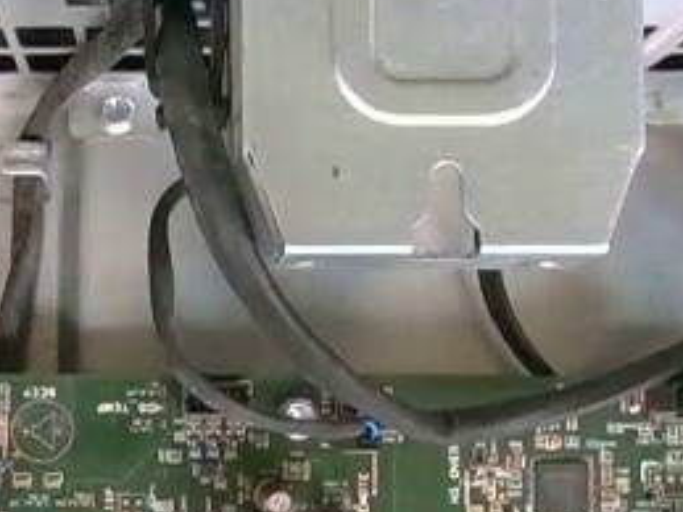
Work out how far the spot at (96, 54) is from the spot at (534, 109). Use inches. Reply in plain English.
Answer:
approx 3.7 inches
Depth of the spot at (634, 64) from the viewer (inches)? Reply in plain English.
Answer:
5.5 inches or so.
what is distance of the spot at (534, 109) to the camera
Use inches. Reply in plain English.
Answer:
Maybe 5.4 inches.
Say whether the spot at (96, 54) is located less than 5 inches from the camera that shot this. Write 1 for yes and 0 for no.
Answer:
0
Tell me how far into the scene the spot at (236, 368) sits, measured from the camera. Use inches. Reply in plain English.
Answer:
It's 8.5 inches away.
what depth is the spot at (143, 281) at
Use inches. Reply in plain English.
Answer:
I'd say 8.7 inches.
